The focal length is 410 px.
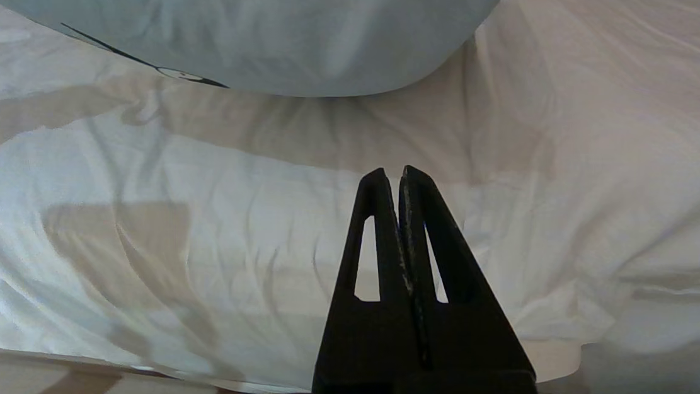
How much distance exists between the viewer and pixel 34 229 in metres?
0.37

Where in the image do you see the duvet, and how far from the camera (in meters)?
(203,238), 0.344 meters

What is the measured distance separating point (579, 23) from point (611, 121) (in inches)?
5.32

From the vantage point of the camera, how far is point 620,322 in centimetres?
23.7

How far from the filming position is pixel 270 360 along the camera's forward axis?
13.62 inches

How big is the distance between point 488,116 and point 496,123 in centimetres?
1.8

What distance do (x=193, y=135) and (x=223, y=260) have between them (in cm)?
14.1

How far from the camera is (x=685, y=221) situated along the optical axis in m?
0.23

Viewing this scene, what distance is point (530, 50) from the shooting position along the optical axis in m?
0.35

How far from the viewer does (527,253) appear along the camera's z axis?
0.25 m

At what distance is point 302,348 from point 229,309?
6.9 centimetres

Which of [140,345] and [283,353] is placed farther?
[140,345]

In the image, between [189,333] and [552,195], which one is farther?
[189,333]

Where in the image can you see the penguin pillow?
(291, 31)

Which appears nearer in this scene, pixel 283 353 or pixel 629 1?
pixel 283 353

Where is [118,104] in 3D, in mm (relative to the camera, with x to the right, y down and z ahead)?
(-250, -100, 451)

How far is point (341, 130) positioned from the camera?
0.40 meters

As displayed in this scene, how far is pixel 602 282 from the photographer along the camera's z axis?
235 mm

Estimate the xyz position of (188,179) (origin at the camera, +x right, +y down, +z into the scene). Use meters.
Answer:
(-0.144, -0.016, 0.372)
